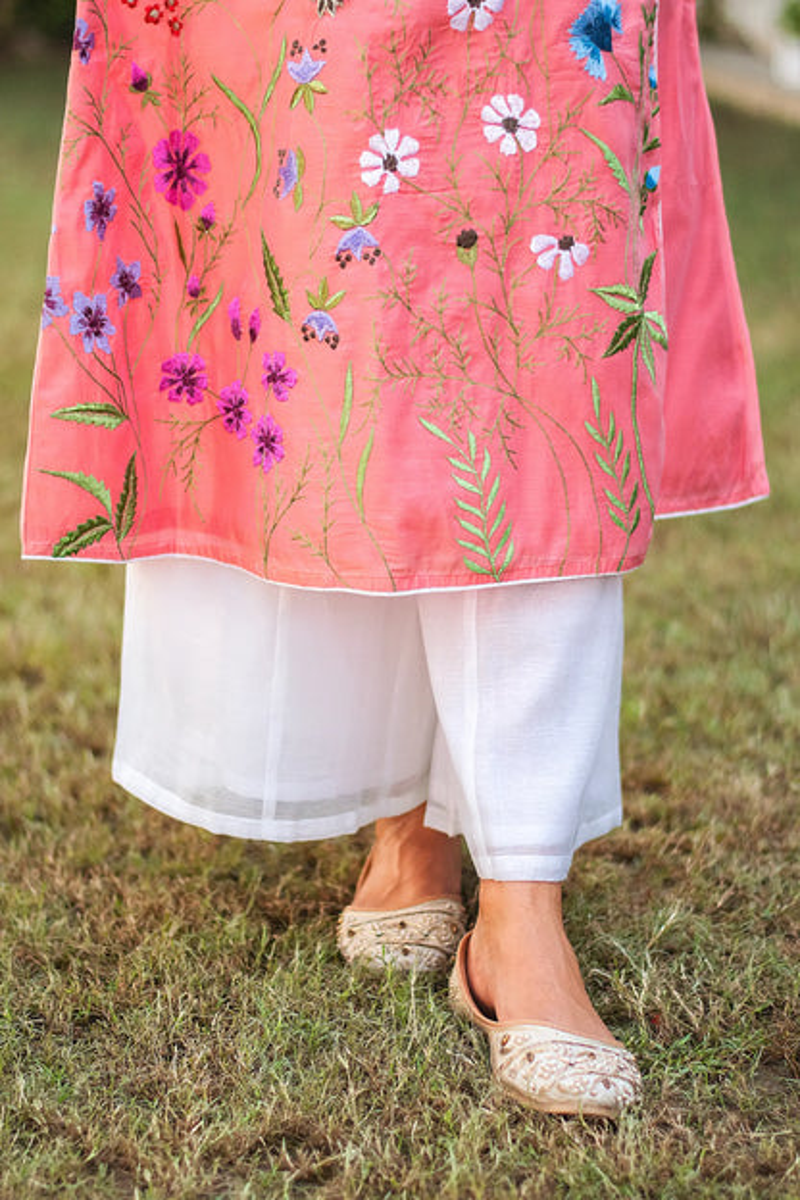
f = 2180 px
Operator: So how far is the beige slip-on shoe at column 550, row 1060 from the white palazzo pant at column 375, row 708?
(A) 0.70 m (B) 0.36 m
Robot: B
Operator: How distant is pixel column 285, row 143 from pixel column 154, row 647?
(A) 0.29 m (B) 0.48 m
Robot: B
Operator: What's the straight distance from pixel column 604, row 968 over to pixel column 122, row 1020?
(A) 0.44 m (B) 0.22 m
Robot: A
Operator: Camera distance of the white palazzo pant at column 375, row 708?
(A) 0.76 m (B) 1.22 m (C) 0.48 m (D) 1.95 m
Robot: D
